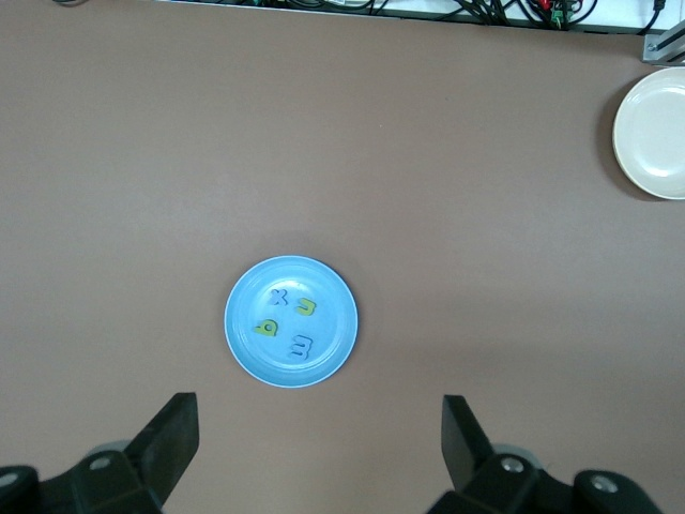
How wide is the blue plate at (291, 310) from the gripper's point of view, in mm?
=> 198mm
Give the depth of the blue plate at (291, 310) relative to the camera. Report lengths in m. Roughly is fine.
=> Roughly 0.64m.
